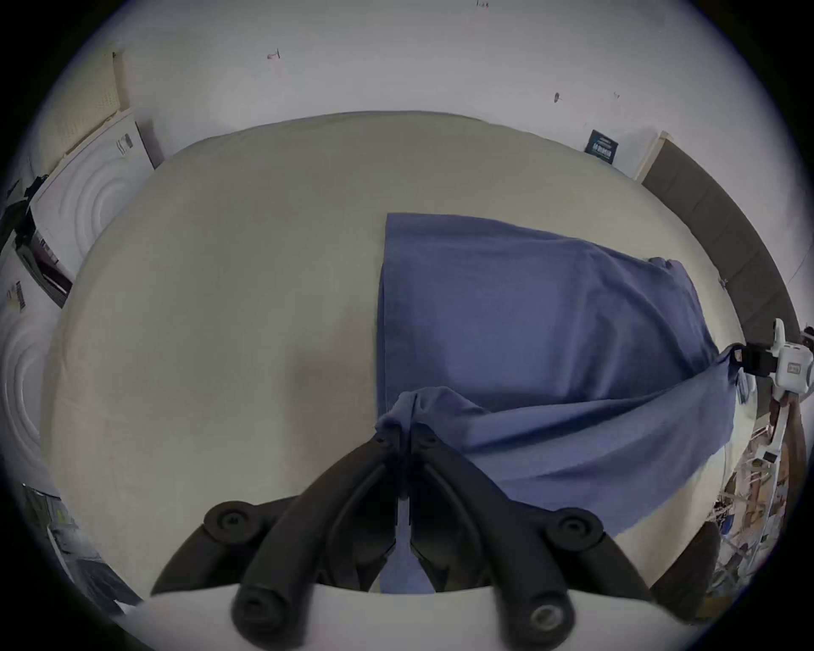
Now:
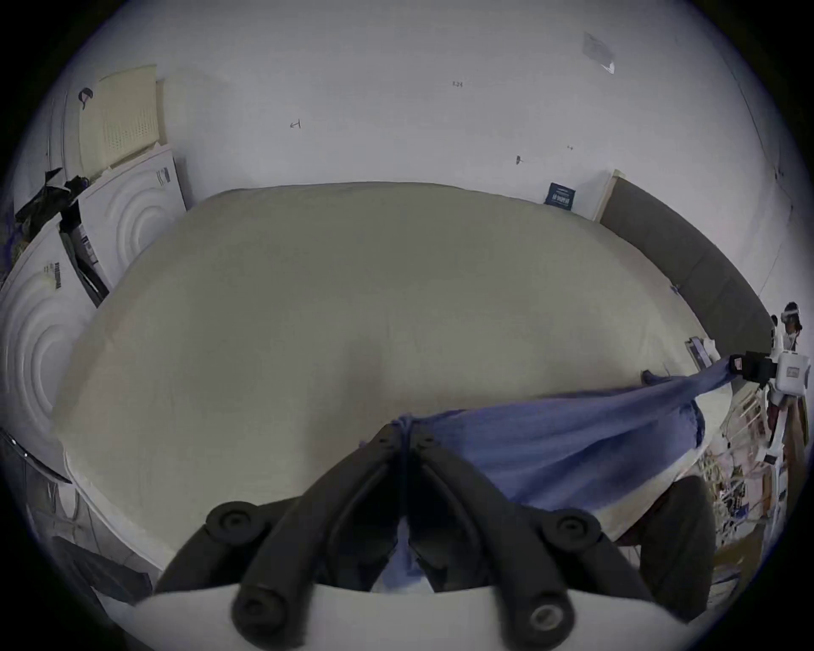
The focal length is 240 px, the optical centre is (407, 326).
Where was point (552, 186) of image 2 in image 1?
[594, 133]
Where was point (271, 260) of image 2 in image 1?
[210, 227]
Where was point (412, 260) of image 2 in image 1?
[424, 211]
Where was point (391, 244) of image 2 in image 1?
[390, 186]
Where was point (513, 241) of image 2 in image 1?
[565, 193]
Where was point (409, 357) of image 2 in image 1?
hidden
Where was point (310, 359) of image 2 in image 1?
[239, 426]
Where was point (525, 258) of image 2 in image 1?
[585, 220]
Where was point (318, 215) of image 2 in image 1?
[289, 154]
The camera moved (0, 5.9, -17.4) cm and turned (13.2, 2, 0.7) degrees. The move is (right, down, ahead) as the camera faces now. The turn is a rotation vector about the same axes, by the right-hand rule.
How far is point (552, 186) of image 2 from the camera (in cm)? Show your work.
Match in image 1: (594, 133)
Lens distortion: too large to triangulate
Estimated depth ≈ 93.2 cm
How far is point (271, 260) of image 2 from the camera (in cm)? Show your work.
Match in image 1: (210, 227)
Lens distortion: too large to triangulate
Estimated depth ≈ 42.1 cm
